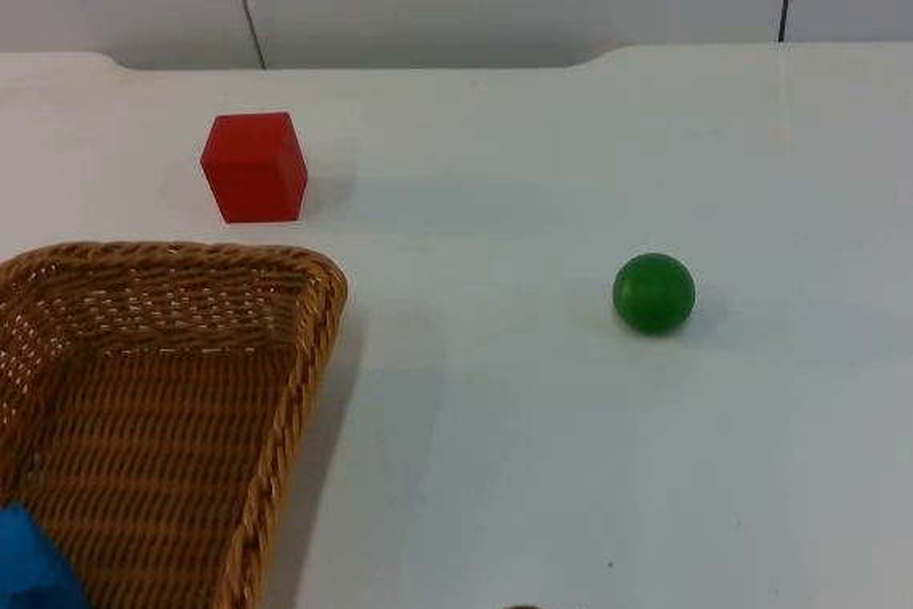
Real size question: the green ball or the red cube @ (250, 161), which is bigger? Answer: the red cube
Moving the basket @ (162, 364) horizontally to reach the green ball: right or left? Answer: right
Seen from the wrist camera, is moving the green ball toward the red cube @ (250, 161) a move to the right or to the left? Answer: left
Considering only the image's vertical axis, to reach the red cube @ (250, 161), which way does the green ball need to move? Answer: up
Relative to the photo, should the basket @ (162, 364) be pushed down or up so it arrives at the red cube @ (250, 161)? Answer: up
